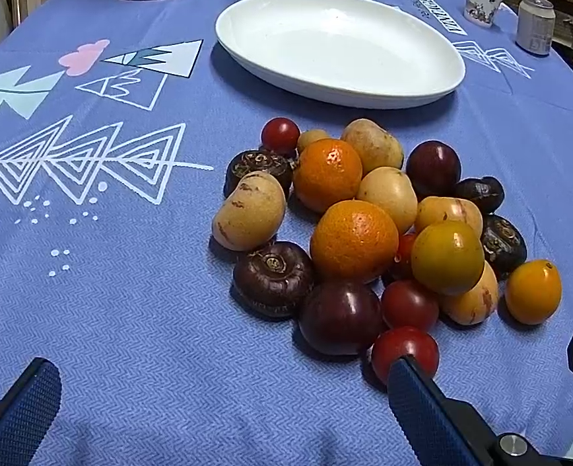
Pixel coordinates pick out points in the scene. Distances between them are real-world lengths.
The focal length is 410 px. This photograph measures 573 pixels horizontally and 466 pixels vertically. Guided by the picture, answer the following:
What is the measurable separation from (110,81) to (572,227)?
1.456 ft

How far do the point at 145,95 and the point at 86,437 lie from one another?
0.288 meters

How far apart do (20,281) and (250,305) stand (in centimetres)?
13.9

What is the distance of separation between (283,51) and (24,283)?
1.081 ft

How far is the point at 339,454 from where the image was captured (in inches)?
6.47

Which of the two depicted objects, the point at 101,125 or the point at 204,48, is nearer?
the point at 101,125

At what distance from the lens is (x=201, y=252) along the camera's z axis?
23.2 cm

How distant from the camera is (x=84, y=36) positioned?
0.420 metres

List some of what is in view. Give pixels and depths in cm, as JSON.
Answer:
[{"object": "counter", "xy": [106, 324], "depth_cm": 19.4}]

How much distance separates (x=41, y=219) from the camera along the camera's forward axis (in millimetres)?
234

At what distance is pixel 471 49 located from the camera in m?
0.495

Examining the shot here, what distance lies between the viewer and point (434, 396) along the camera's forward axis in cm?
8.9

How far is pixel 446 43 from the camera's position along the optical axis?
15.81 inches

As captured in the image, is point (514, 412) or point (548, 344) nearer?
point (514, 412)

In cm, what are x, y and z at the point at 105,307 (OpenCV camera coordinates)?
(-9.7, 4.0, 20.0)

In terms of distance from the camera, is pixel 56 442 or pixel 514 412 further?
pixel 514 412

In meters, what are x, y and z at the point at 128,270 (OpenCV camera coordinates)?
(-0.090, 0.021, 0.218)

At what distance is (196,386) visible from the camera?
17.9 centimetres
